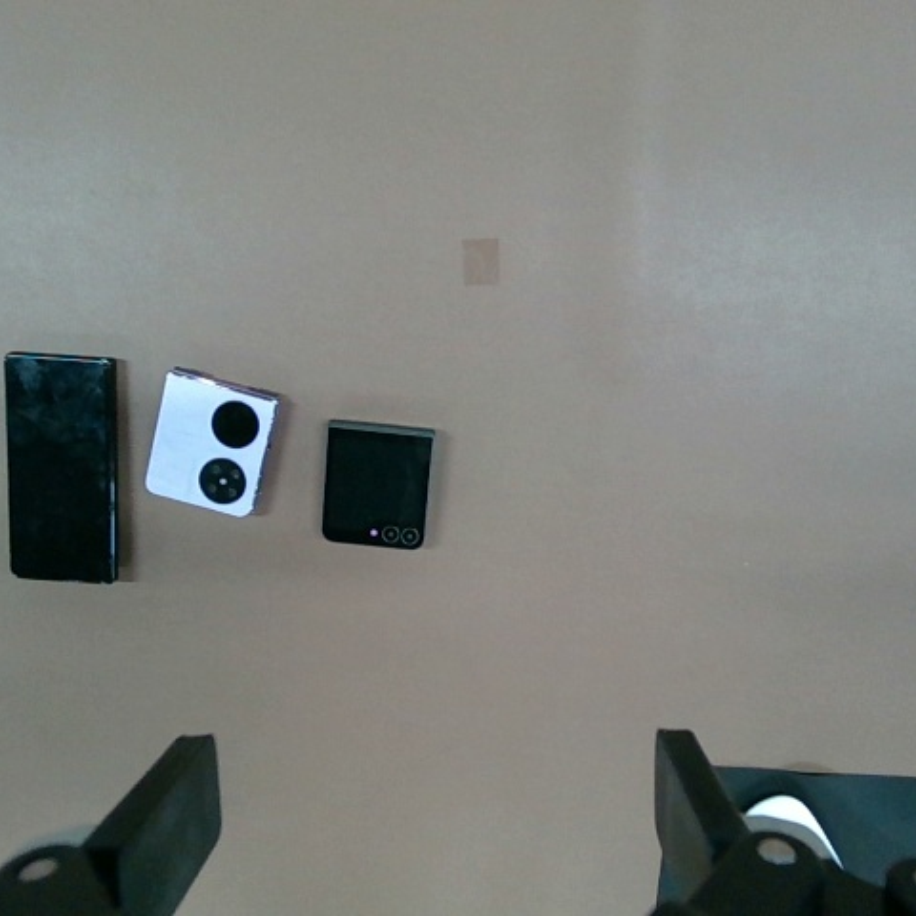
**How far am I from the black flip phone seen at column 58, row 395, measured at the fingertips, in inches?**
17.5 in

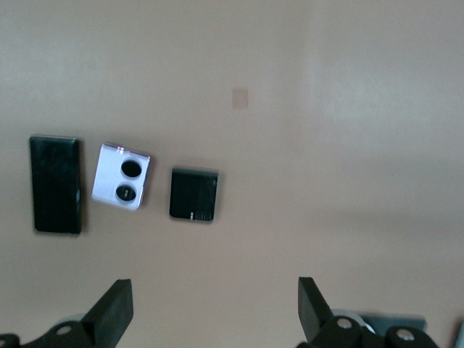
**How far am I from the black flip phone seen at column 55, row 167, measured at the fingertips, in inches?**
15.1 in

